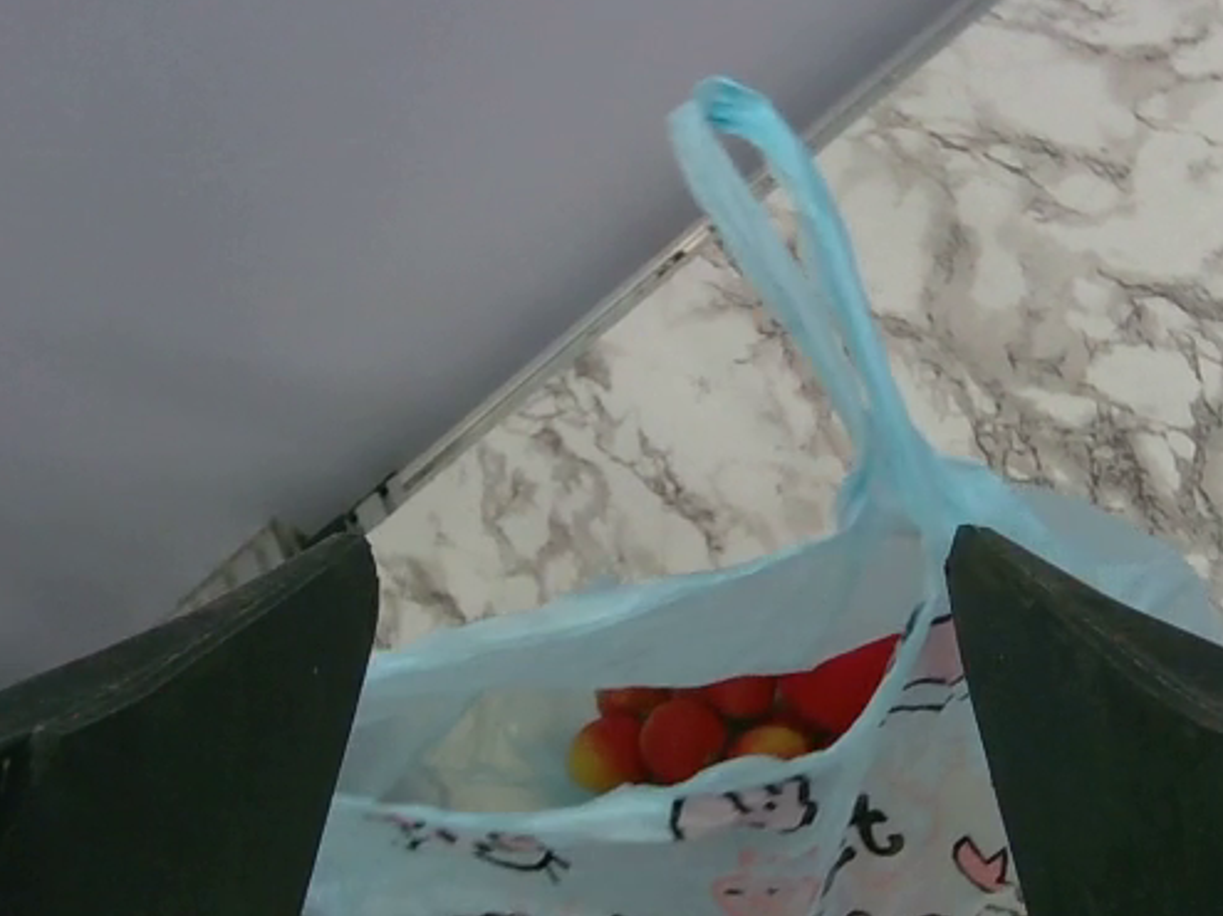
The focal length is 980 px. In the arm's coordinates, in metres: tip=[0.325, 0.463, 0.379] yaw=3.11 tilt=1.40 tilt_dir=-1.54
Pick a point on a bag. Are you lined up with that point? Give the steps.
Bag: pixel (828, 875)
Spot straight below the gripper: (893, 749)
Error right in the picture ≈ -0.028 m
Error up in the picture ≈ -0.031 m
Picture right, in the arm's axes = (cos(yaw), sin(yaw)) = (cos(3.11), sin(3.11)) = (-1.000, 0.032)
Picture up, in the arm's axes = (-sin(yaw), cos(yaw)) = (-0.032, -1.000)
Move = error right × picture right + error up × picture up = -0.028 × (-1.000, 0.032) + (-0.031) × (-0.032, -1.000) = (0.029, 0.030) m
Target = tip + move = (0.325, 0.463) + (0.029, 0.030) = (0.354, 0.493) m
Distance to move = √(0.029² + 0.030²) = 0.042 m
Lined up (within 0.02 m)? 0.042 ≥ 0.02, so no
